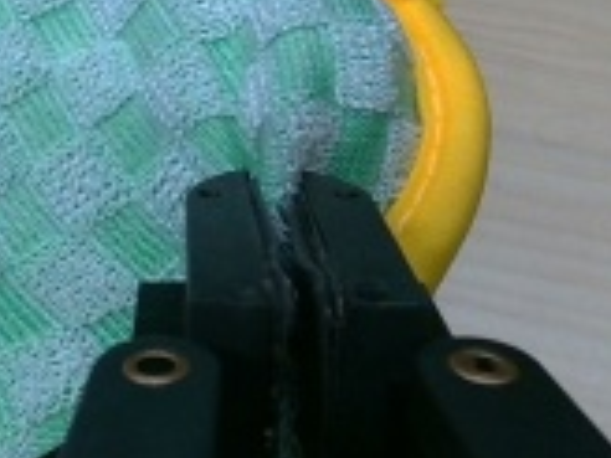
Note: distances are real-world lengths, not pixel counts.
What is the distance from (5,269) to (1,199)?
11mm

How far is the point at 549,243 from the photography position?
277 millimetres

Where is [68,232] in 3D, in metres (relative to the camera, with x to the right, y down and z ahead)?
(-0.033, 0.001, 0.109)

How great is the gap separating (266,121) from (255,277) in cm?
3.7

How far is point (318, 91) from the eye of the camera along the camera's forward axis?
118mm

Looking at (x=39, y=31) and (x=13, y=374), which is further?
(x=39, y=31)

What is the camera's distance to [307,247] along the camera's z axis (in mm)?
93

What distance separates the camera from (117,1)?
0.422 ft

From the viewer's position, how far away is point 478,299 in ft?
0.875

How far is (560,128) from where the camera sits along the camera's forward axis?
0.301 meters

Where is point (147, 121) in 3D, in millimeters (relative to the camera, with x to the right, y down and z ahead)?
(-23, -16, 115)

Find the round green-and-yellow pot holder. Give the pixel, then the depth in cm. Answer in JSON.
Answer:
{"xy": [124, 206], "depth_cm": 11.0}

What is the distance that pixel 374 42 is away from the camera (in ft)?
0.417

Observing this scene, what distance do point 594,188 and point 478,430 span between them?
9.41 inches

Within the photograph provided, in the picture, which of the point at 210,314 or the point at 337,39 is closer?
the point at 210,314

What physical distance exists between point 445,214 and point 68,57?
64mm

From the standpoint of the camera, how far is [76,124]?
0.115 m

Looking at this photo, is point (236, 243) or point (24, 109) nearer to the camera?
point (236, 243)
